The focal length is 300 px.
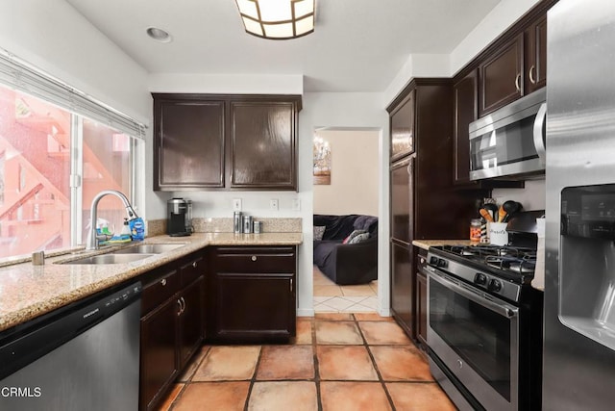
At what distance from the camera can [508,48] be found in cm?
181

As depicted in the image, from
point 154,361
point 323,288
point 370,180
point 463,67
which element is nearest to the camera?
point 154,361

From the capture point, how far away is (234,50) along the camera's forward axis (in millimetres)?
2363

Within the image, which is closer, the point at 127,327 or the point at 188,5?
the point at 127,327

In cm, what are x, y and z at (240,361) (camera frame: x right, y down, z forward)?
(-50, 115, 223)

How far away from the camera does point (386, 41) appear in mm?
2227

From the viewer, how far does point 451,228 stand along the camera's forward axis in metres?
2.43

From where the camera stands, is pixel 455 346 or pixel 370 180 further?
pixel 370 180

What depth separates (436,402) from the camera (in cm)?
178

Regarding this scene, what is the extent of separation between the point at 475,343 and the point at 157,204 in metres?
2.75

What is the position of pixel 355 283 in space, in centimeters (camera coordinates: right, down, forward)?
(68, 111, 428)

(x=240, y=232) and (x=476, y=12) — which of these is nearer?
(x=476, y=12)

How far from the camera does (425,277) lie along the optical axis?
7.38 ft

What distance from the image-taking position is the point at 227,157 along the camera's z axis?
2797 millimetres

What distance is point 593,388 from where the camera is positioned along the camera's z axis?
816 mm

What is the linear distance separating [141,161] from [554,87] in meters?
2.86

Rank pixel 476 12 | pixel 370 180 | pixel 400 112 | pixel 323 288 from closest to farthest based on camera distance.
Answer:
pixel 476 12 < pixel 400 112 < pixel 323 288 < pixel 370 180

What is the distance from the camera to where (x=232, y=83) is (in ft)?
9.16

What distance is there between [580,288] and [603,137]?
429 millimetres

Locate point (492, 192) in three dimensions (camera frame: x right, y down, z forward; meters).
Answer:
(1.48, -0.10, 2.41)

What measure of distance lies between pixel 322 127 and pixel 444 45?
1.32 metres

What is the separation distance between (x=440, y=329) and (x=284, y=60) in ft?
7.56

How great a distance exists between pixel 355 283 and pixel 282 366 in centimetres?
228
